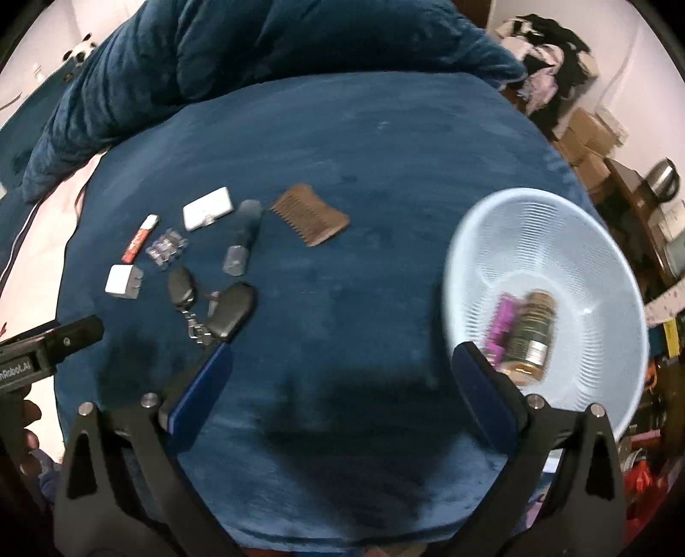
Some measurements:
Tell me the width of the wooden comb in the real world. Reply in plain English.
About 4.7 cm, judging by the image.

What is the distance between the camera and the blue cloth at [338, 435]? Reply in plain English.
Roughly 18.9 cm.

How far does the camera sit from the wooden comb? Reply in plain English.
Depth: 29.6 cm.

